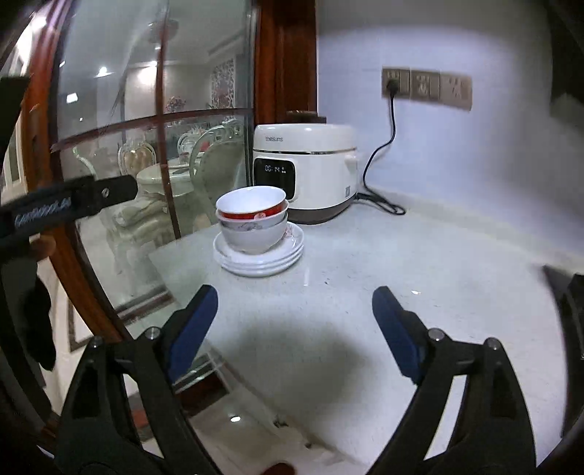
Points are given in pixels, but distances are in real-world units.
the spot at pixel (485, 260) / the spot at pixel (186, 61) distance = 0.828 meters
real distance the spot at pixel (431, 367) to the spot at pixel (356, 105) = 0.647 meters
straight-line distance the spot at pixel (377, 377) to the spot at pixel (297, 383) = 0.077 meters
more distant: the spot at pixel (431, 367) or the spot at pixel (485, 260) = The spot at pixel (485, 260)
the spot at pixel (356, 105) range from camera = 0.545 meters
nearest pick (the spot at pixel (227, 292), the spot at pixel (186, 61)) = The spot at pixel (227, 292)
the spot at pixel (297, 383) z-depth = 0.174 meters
depth of the spot at pixel (377, 377) = 0.172 meters
